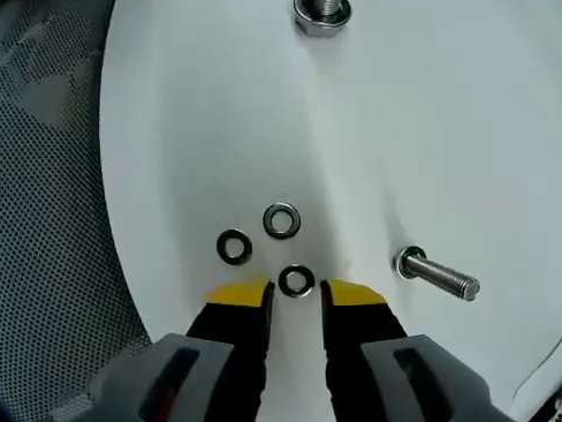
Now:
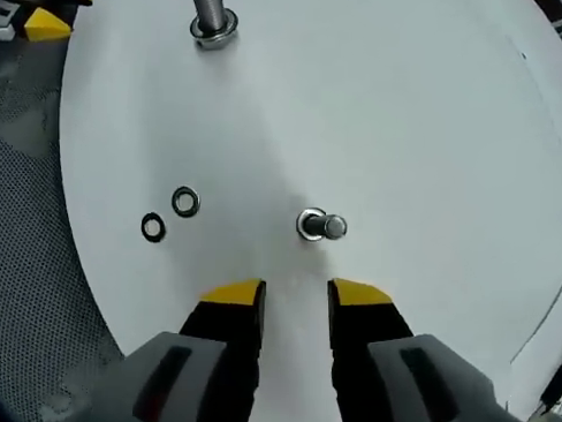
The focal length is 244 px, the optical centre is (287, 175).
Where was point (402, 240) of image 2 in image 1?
[475, 274]
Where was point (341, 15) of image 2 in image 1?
[443, 28]
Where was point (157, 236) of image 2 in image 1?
[234, 257]
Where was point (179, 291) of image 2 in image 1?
hidden
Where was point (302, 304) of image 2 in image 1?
hidden
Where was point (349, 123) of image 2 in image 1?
[453, 153]
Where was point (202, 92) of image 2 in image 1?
[303, 87]
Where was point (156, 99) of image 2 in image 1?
[240, 84]
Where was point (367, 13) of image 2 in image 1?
[465, 31]
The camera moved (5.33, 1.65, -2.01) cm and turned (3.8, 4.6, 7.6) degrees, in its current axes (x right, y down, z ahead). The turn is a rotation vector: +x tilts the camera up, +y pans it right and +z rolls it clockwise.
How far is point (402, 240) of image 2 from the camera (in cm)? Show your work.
In image 1: (475, 274)
Lens distortion: too large to triangulate
Estimated depth ~ 15.0 cm
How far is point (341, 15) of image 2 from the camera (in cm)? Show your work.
In image 1: (443, 28)
Lens distortion: too large to triangulate
Estimated depth ~ 18.3 cm
